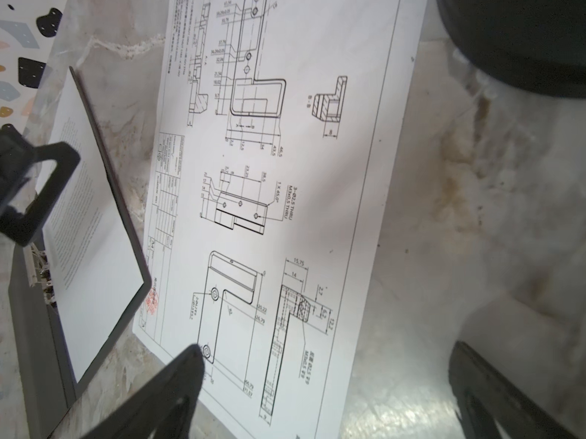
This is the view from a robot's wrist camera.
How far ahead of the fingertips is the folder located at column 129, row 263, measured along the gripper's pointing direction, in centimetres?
Roughly 12.7 centimetres

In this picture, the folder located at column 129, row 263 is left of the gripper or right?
Left

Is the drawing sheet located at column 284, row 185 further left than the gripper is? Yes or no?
Yes

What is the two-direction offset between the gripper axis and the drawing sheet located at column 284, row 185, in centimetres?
Left by 2.2 centimetres, up by 3.8 centimetres

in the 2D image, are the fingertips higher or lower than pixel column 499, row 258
Lower

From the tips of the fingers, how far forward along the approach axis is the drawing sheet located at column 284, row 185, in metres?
Roughly 0.068 metres

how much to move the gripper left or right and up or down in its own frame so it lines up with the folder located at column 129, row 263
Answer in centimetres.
Left by 18.0 centimetres, down by 5.5 centimetres

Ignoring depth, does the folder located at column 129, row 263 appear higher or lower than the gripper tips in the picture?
Higher

